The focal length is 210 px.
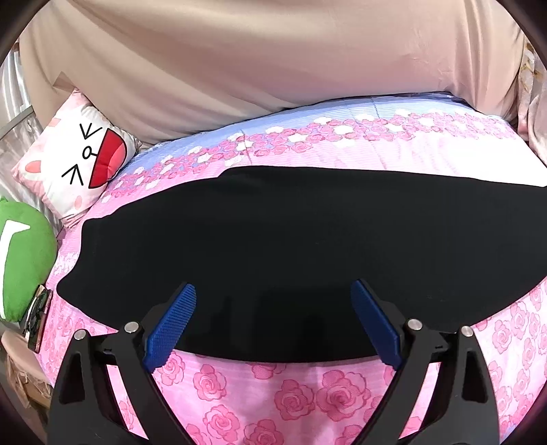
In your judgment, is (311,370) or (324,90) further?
(324,90)

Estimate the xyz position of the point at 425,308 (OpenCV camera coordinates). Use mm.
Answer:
(117, 66, 119)

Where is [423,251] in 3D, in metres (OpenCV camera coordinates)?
(0.133, 0.026, 0.150)

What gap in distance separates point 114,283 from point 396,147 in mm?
459

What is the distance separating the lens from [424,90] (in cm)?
35.0

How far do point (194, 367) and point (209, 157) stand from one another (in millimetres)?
369

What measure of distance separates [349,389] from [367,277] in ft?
0.29

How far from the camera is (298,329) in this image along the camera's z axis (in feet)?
0.46

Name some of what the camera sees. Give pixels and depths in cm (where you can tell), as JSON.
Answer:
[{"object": "pink rose-print bed cover", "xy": [294, 390], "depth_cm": 11.1}, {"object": "beige curtain", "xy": [274, 62], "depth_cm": 31.9}, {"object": "green plush", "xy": [24, 260]}, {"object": "white cat-face pillow", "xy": [74, 161]}]

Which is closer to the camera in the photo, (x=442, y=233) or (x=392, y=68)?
(x=442, y=233)

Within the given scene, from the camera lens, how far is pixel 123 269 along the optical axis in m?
0.21

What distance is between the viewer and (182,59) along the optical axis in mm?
310

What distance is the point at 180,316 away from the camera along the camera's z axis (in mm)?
93

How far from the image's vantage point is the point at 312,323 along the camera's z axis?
0.14m

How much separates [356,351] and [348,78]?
466 millimetres

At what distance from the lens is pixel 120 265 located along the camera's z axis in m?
0.21

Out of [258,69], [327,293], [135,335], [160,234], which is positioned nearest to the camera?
[135,335]

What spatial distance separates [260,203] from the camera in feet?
0.76
